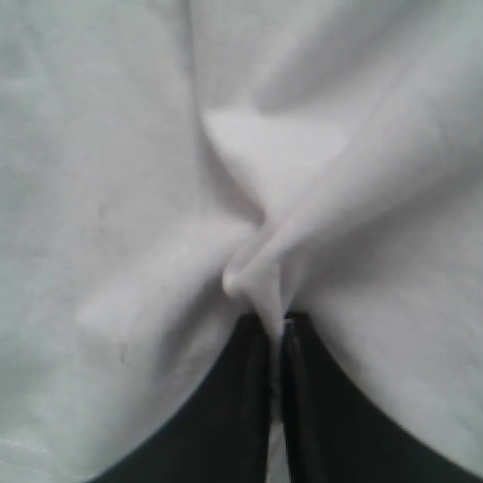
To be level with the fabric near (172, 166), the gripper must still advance 18 millimetres.
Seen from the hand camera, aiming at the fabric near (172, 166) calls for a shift up.
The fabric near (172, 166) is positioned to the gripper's left.
